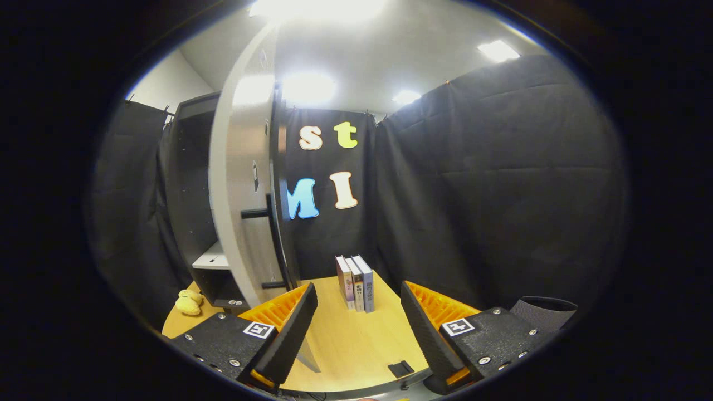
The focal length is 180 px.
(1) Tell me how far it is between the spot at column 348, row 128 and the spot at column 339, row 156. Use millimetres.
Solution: Around 283 mm
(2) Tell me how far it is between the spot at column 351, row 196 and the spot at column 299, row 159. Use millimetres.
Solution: Around 491 mm
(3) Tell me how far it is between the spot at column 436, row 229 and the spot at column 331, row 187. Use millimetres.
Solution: Around 784 mm
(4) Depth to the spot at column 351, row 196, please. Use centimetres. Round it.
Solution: Around 132 cm
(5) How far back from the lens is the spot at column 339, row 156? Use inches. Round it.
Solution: Around 51 in
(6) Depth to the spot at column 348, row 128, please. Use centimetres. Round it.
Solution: Around 130 cm
